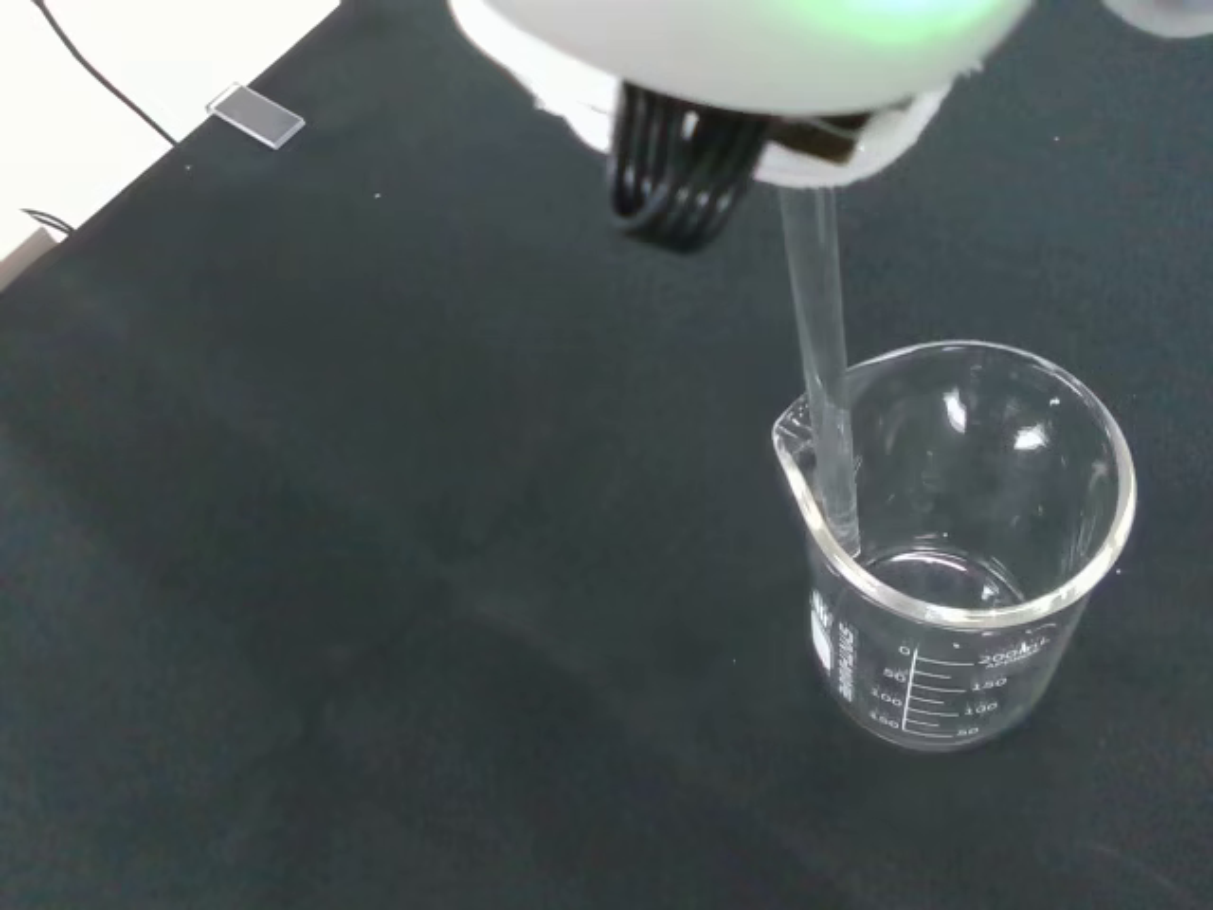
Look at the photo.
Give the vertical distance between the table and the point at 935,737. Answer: It's 1.6cm up.
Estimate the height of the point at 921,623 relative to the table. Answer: Its height is 9.0cm.
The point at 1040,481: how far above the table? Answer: It's 6.9cm up.
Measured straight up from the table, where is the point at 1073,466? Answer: It's 8.4cm up.
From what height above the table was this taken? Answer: The camera is at 31.6cm.
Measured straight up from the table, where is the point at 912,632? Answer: Its height is 8.4cm.
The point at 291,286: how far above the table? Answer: Its height is 0.0cm.
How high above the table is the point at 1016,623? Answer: Its height is 9.5cm.
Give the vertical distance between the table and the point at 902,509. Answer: It's 3.7cm up.
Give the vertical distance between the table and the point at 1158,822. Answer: Its height is 0.0cm.
